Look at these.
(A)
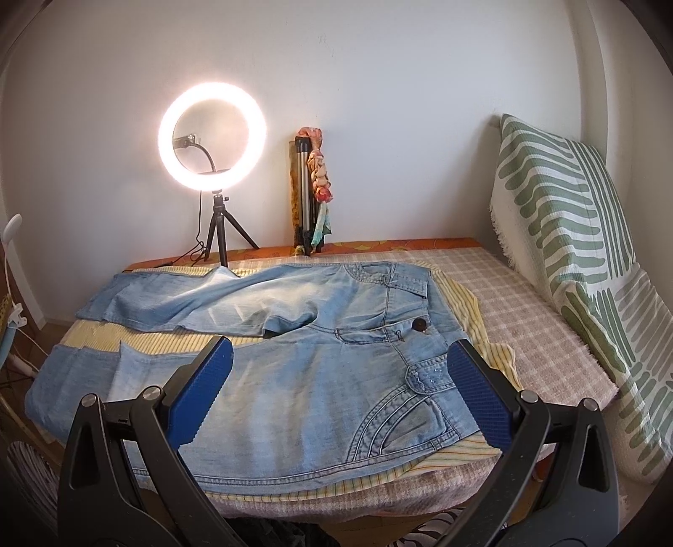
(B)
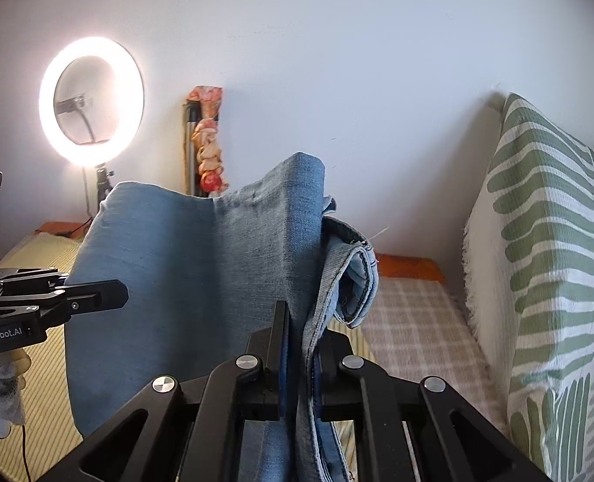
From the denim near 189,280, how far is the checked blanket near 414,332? 0.365 m
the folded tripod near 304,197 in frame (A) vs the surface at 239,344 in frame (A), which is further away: the folded tripod near 304,197 in frame (A)
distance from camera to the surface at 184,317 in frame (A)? 0.450 m
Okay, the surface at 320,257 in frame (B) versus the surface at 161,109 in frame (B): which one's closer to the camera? the surface at 320,257 in frame (B)
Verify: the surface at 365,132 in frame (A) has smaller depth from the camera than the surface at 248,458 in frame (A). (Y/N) N
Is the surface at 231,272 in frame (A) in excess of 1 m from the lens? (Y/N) N
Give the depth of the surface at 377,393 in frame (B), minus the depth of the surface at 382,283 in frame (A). -0.447 m
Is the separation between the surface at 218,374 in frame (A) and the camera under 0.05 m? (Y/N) N
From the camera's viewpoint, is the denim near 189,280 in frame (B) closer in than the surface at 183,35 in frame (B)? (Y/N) Y
